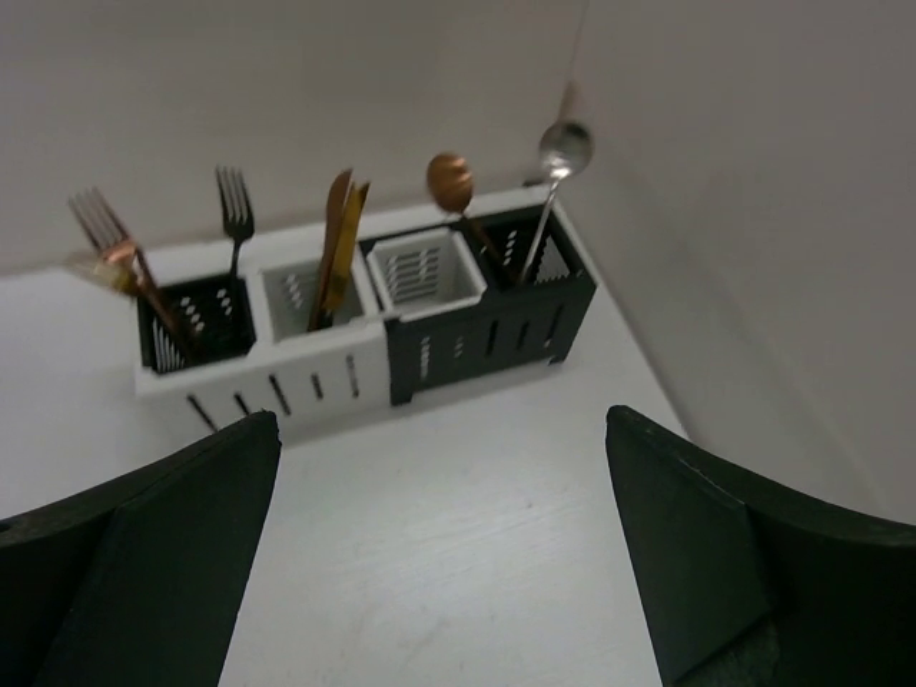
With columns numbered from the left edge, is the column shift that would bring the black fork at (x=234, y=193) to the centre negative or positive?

Positive

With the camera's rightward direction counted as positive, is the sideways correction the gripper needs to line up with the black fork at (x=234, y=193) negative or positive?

Negative

